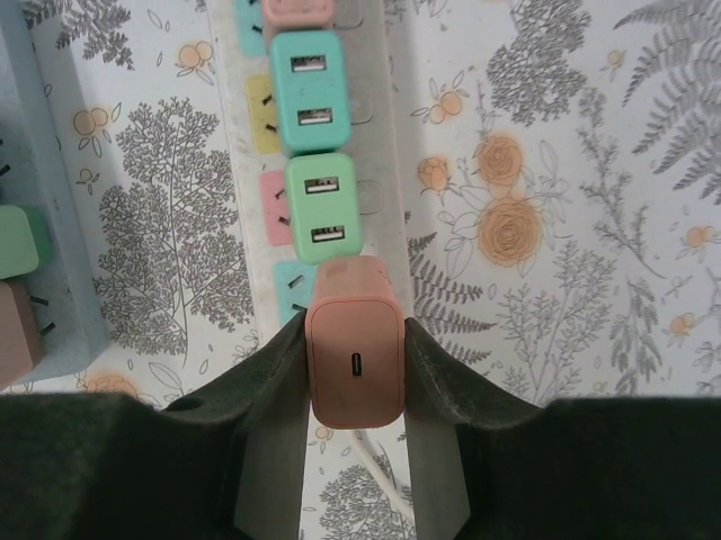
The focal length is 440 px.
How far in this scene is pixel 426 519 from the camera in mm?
90

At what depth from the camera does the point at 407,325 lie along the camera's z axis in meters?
0.132

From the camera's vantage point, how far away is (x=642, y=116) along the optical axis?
0.861 feet

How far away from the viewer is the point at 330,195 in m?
0.162

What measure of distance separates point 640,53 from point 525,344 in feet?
0.605

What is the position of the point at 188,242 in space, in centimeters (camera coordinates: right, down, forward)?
(-9.0, -1.3, 22.9)

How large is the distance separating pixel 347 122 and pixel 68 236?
0.142 meters

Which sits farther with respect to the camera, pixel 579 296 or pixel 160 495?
pixel 579 296

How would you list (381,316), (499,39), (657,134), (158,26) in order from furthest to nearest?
1. (657,134)
2. (499,39)
3. (158,26)
4. (381,316)

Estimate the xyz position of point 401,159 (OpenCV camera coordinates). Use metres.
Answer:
(0.021, -0.060, 0.241)

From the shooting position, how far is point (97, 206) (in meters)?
0.218

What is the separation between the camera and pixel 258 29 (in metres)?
0.191

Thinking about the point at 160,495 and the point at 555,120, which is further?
the point at 555,120

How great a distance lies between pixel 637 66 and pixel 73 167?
0.312 metres

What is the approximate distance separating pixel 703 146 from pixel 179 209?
312 millimetres

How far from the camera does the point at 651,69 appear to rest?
0.259m

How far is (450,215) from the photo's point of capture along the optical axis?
9.88 inches

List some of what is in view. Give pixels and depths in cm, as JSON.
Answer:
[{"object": "salmon plug", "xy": [355, 377], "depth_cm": 12.6}]
